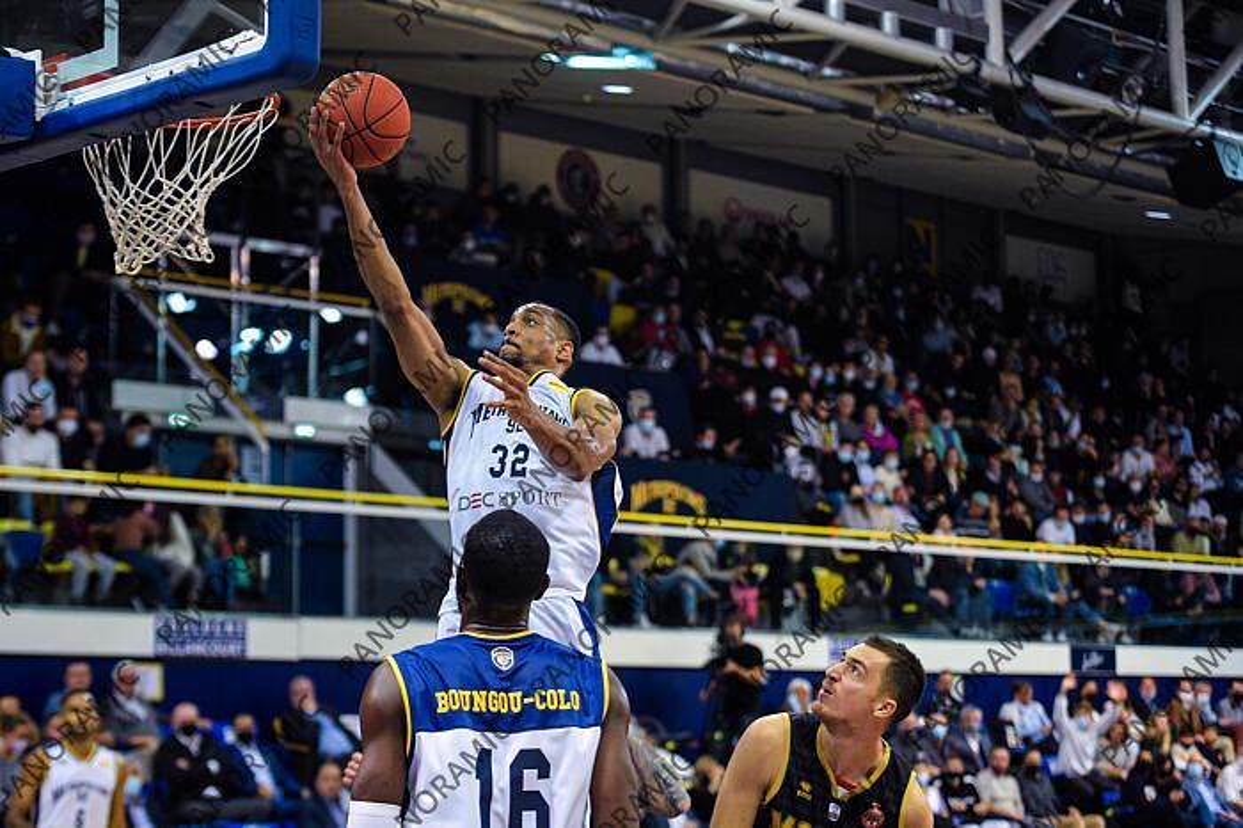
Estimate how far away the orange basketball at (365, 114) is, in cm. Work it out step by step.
Endpoints: (347, 72), (391, 160)
Physical span ~ 30.4 cm
Span in the image = sqrt((391 - 347)**2 + (160 - 72)**2) = 98 px
Focal length ~ 1840 px
Distance = focal length * physical span / span in the image = 1840 * 30.4 / 98 = 570.8 cm
